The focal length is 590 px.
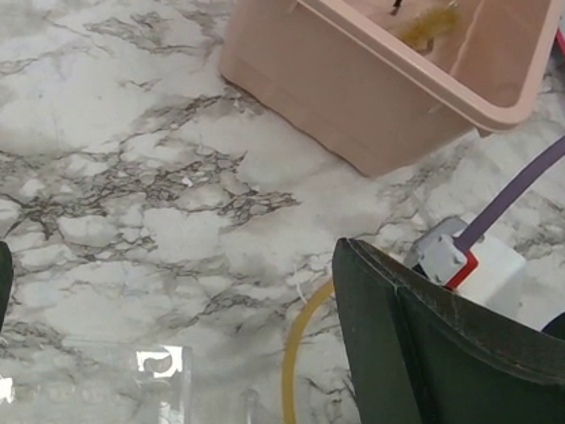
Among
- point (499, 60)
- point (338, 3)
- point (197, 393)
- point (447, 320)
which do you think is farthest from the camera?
point (499, 60)

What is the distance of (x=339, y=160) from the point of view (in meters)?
0.500

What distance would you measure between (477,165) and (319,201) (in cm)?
17.7

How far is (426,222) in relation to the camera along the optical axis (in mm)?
513

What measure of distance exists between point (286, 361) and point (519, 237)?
0.259 meters

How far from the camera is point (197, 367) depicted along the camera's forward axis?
1.270 feet

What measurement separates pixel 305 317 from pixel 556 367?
362mm

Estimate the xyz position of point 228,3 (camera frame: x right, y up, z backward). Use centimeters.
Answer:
(-4.9, 18.7, -51.5)

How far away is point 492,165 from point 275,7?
0.290 metres

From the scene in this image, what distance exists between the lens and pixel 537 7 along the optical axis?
1.527 ft

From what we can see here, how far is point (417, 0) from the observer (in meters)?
0.611

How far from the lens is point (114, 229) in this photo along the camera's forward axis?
1.301 ft

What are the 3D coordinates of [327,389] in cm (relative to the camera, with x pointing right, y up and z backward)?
(2.9, -12.2, -42.1)

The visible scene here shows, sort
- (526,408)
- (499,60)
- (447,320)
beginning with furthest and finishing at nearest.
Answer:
(499,60) → (447,320) → (526,408)

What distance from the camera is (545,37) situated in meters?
0.427

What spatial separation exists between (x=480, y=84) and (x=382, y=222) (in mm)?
131

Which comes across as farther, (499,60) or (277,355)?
(499,60)

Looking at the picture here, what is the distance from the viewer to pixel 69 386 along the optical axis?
350 mm

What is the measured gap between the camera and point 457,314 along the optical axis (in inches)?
3.95

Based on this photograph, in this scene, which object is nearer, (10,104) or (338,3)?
(338,3)

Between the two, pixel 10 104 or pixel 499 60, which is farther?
pixel 499 60

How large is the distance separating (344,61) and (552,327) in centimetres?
21.6

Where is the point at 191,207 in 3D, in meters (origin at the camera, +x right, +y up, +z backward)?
(-0.067, 0.003, -0.428)
